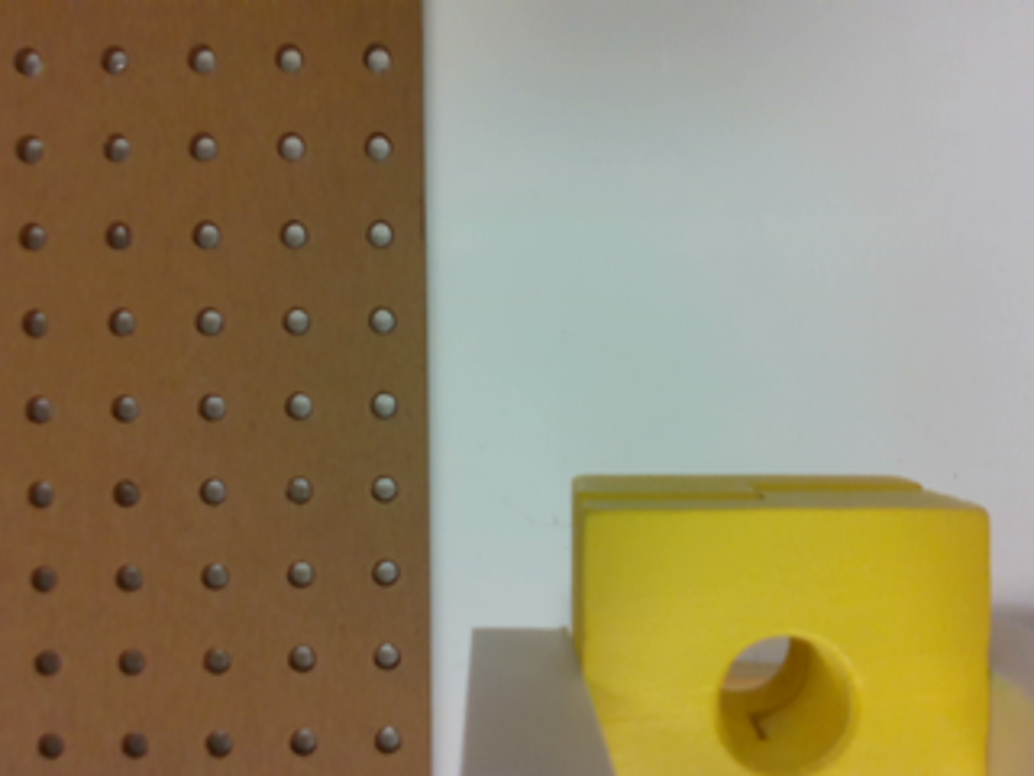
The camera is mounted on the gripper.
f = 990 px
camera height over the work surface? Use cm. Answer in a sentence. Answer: The lens's height over the work surface is 29.7 cm.
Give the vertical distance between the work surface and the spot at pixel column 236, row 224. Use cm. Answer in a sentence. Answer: The spot at pixel column 236, row 224 is 0.0 cm above the work surface.
